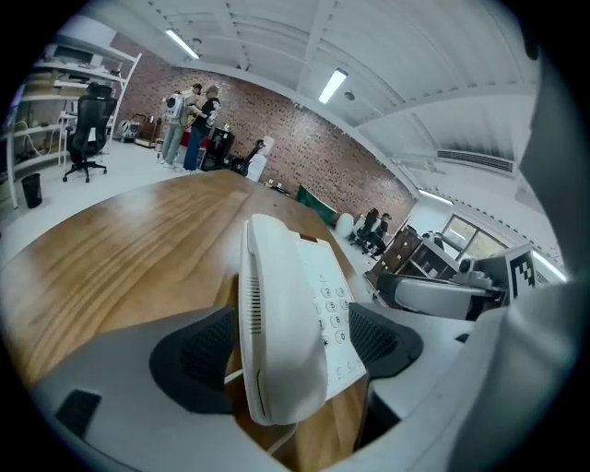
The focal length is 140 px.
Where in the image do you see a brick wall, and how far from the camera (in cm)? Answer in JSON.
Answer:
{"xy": [304, 139], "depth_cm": 292.2}

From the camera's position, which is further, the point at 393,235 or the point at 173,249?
the point at 393,235

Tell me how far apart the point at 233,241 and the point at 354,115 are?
3835 mm

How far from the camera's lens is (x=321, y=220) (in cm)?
69.8

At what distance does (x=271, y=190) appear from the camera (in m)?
0.749

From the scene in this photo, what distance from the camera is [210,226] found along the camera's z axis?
0.249m

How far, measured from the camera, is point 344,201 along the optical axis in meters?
3.715

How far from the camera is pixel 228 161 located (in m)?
2.132

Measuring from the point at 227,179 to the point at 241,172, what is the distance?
211.2 centimetres

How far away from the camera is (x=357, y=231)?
3564 millimetres

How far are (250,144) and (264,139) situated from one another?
53.4 centimetres

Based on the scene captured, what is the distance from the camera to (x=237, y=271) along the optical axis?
19.7cm

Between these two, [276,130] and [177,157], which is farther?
[276,130]

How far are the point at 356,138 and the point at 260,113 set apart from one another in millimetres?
2410

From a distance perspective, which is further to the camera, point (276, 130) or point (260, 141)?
point (276, 130)

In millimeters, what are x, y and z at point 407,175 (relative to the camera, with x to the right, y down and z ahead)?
(3340, -1754, 3286)

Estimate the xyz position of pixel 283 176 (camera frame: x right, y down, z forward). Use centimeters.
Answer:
(-27.4, -144.0, 329.0)

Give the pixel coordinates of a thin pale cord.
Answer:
(233, 374)

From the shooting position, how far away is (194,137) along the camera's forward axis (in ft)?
5.857
